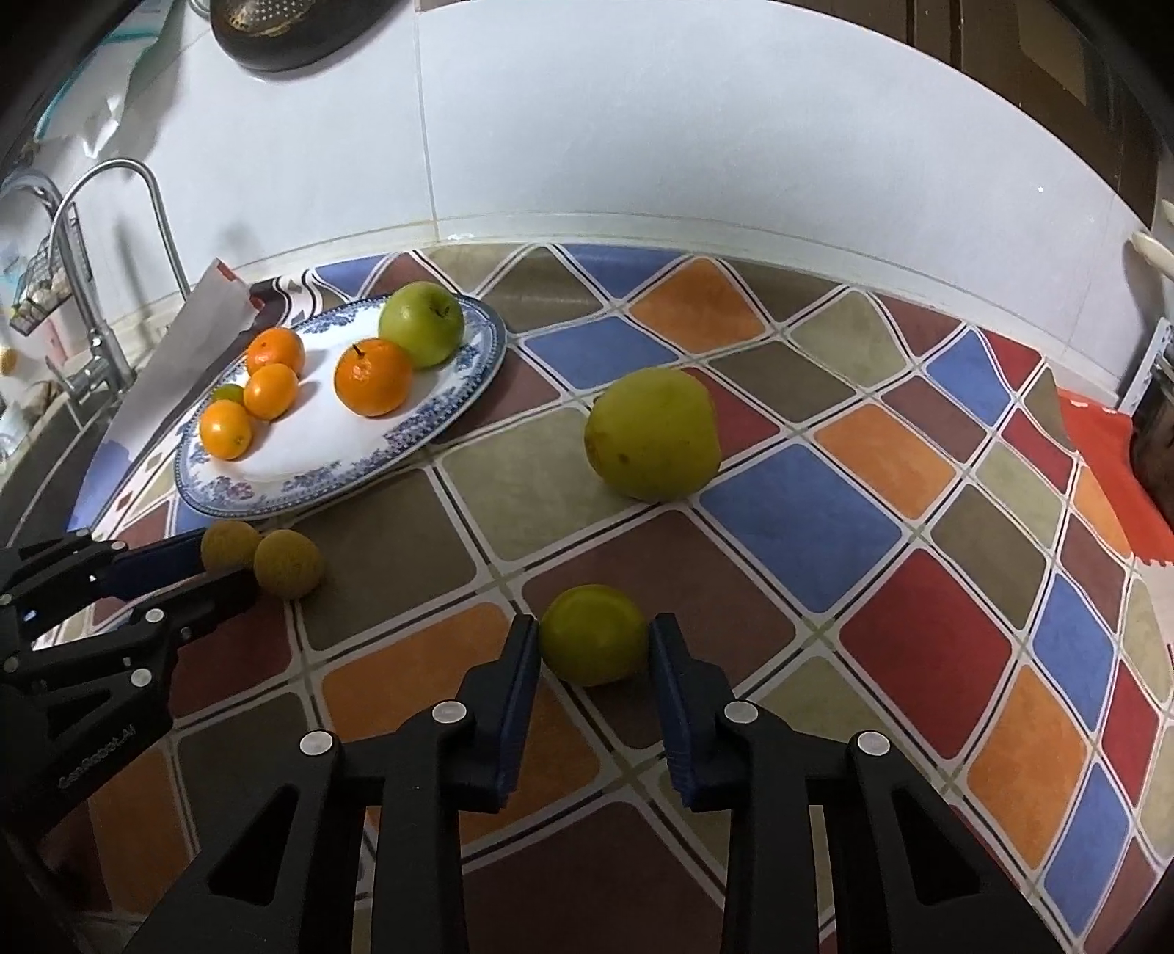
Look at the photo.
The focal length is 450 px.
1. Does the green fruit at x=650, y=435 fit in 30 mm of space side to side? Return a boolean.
false
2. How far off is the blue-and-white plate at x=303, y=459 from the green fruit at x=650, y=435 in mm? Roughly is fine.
169 mm
